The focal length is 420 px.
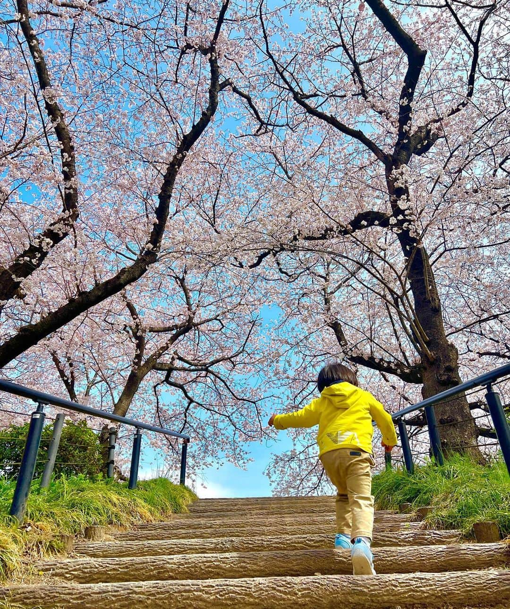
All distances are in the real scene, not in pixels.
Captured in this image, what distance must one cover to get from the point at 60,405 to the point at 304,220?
17.5 feet

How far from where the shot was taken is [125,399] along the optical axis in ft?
25.1

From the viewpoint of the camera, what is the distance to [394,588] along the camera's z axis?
1959mm

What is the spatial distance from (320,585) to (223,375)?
857cm

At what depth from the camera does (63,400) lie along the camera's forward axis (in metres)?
3.19

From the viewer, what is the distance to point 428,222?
5.95 metres

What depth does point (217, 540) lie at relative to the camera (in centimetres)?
287

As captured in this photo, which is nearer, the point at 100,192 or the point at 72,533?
the point at 72,533

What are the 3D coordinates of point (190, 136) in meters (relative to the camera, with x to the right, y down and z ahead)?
(-0.94, -2.43, 6.02)

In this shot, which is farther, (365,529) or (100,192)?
(100,192)

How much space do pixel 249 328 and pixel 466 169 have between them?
19.5 feet

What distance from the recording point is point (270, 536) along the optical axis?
10.0 ft

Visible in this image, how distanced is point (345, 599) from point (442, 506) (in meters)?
1.66

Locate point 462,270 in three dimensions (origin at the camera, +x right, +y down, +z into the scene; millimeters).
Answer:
(4134, -669, 8312)

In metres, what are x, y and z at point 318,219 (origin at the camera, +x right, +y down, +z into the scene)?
(1.04, -1.39, 6.85)

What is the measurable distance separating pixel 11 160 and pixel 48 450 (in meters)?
4.05

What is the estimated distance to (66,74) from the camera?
21.0 ft

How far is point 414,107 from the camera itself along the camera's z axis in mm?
6621

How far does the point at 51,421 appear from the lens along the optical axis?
22.3 feet

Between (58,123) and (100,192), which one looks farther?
(100,192)

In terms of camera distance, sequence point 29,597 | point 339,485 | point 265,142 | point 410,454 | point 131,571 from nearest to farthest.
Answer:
1. point 29,597
2. point 131,571
3. point 339,485
4. point 410,454
5. point 265,142

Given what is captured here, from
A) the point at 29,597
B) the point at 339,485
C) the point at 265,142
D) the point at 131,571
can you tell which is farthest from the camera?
the point at 265,142

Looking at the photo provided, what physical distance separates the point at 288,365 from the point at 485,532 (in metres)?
6.59
